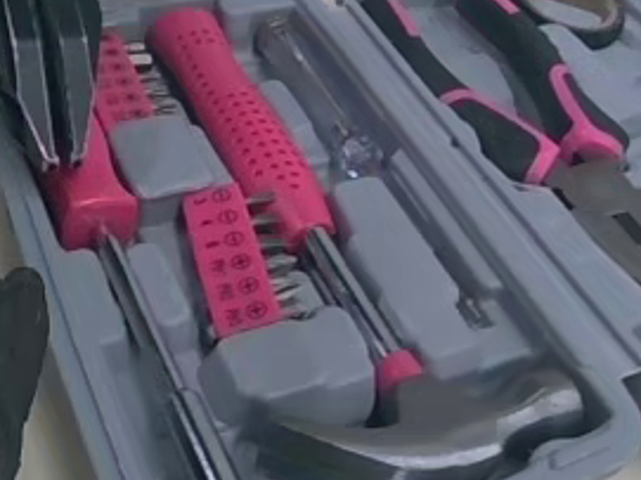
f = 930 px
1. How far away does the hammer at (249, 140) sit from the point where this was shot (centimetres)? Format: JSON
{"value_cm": 26.1}
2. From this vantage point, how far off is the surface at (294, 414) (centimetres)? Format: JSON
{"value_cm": 21.2}
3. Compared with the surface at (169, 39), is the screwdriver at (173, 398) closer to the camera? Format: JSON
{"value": true}
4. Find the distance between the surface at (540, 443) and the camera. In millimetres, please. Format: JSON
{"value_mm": 218}
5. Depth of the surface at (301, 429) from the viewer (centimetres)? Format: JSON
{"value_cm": 20.5}
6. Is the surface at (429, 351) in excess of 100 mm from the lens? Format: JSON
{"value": true}
